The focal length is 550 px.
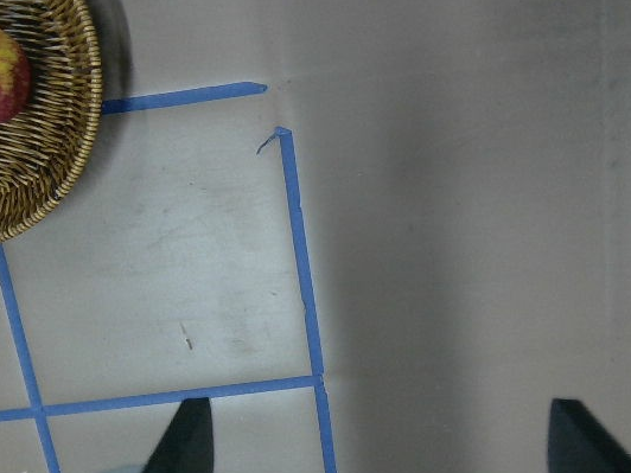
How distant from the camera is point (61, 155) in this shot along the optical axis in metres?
0.404

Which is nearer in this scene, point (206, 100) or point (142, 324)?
point (206, 100)

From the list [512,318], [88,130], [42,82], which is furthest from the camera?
[512,318]

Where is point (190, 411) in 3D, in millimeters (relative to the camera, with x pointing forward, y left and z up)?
(139, 32, -44)

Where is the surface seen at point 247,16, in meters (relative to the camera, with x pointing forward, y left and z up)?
(0.394, 0.049, 0.158)

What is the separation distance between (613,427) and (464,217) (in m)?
0.223

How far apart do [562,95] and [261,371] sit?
31.5 centimetres

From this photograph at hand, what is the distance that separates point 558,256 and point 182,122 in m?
0.305

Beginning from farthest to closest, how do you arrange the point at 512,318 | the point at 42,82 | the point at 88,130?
the point at 512,318, the point at 42,82, the point at 88,130

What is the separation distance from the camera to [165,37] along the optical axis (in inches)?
15.69

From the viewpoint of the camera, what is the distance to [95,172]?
420mm

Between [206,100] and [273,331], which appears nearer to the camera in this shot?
[206,100]

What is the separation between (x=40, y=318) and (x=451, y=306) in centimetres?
32.9

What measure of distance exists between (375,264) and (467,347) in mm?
103

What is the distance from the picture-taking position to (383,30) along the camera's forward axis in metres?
0.393

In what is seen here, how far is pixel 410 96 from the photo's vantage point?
0.403 metres

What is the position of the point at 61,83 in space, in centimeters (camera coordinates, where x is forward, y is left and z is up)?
(40.1, 18.4, 11.1)

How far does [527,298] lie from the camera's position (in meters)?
0.433

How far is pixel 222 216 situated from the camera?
0.425m

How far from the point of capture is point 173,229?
1.405ft

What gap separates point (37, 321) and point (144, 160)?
16.1 centimetres

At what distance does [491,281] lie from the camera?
1.413 ft
